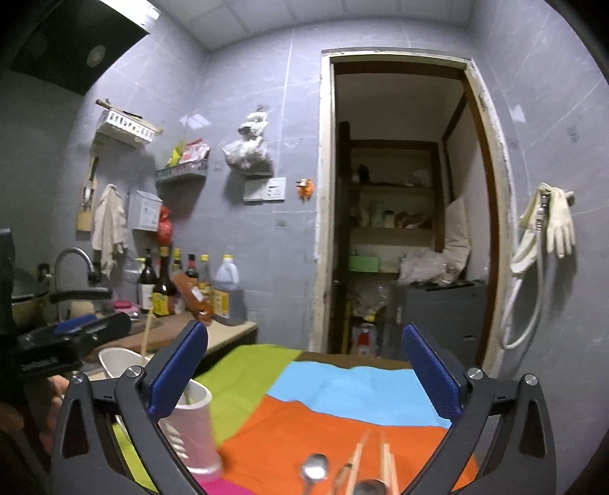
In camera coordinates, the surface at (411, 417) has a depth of 28.7cm.
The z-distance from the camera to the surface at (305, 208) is 82.4cm.
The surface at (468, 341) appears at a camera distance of 95.5cm.
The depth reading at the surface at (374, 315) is 172.1cm.
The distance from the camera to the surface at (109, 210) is 66.1cm.
